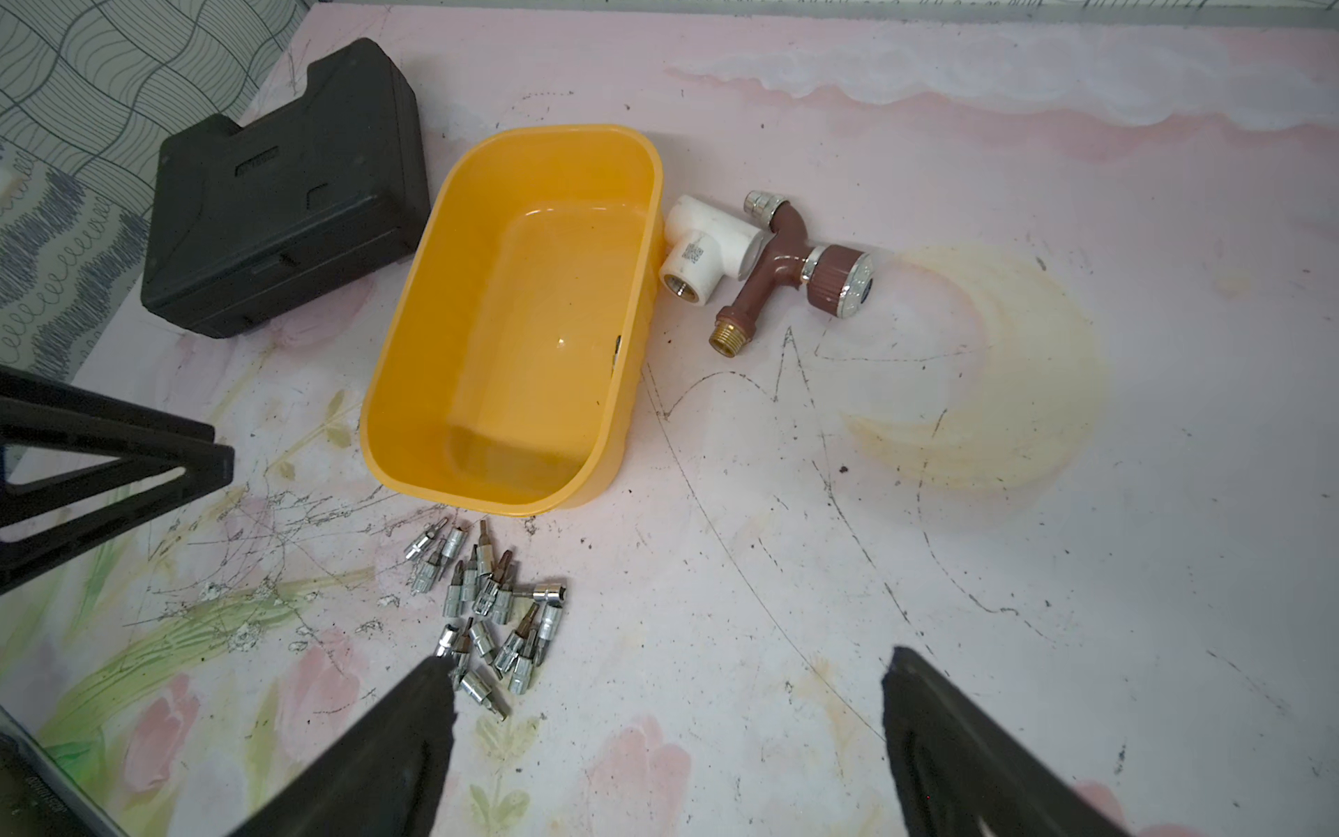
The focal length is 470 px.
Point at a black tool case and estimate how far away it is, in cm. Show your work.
Position in the image: (290, 201)
Endpoints: (245, 128), (322, 293)
Span in pixels = √((322 - 245)² + (293 - 128)²) = 182 px
Physical span ≈ 15.1 cm
Depth = focal length · physical span / span in pixels = 470 · 15.1 / 182 = 39.0 cm
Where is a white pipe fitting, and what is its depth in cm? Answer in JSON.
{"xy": [718, 242], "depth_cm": 30.7}
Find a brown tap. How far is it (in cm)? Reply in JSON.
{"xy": [834, 271], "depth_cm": 27.9}
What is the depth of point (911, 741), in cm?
8.5
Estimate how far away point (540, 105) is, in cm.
43.2
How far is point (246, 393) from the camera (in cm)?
40.5
